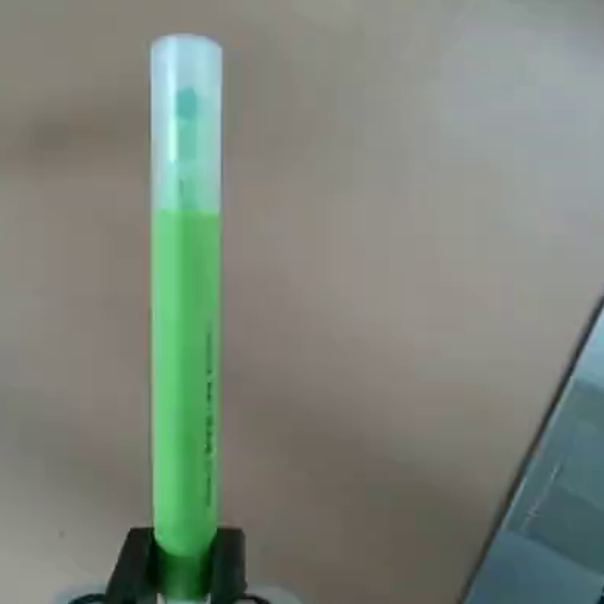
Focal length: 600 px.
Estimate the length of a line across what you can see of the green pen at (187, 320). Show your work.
Physical size ~ 1.6 cm
Endpoints: (152, 320), (220, 320)
Size in the image = 220 - 152 = 68 px
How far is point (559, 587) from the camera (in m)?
0.47
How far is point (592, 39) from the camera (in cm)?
51.5
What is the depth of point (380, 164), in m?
0.51
